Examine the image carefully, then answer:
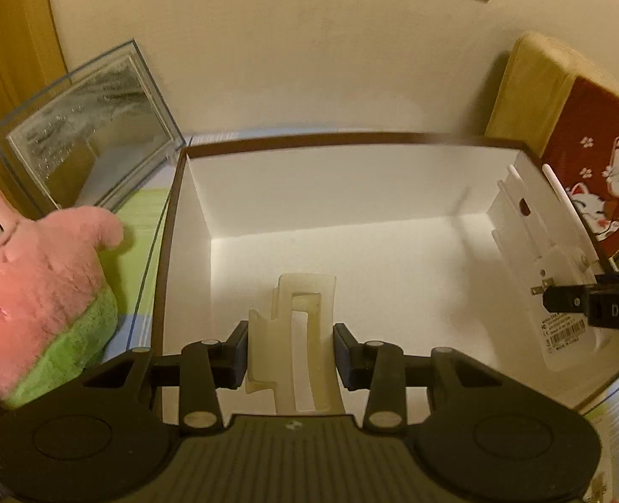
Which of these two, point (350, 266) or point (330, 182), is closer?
point (330, 182)

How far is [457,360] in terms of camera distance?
0.279 ft

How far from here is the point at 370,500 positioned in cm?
3.9

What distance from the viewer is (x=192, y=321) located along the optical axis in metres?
0.194

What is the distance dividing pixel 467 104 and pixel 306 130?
272 millimetres

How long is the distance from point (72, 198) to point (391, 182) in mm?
334

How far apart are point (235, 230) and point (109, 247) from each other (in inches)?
4.86

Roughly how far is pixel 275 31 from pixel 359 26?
108 millimetres

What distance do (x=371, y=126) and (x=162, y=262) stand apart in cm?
39.9

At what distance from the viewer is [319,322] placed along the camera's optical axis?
0.139 m

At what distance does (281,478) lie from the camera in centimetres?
4.4

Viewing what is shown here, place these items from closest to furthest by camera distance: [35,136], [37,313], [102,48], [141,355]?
[141,355] < [37,313] < [35,136] < [102,48]

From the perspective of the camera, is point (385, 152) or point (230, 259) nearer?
point (385, 152)

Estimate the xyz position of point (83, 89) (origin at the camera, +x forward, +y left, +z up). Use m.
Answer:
(0.243, 0.244, 0.179)

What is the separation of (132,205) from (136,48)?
0.203 m

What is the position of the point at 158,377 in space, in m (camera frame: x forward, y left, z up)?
(0.085, 0.047, -0.040)

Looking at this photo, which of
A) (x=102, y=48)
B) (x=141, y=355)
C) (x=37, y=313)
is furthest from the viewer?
(x=102, y=48)

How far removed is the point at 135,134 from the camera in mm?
323

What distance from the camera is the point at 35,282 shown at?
139 mm

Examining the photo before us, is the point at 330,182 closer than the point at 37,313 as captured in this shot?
No

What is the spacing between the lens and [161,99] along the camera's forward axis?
13.48 inches

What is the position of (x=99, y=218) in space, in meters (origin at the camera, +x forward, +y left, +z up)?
(0.228, 0.181, 0.029)

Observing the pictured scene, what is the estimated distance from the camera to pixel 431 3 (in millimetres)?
297
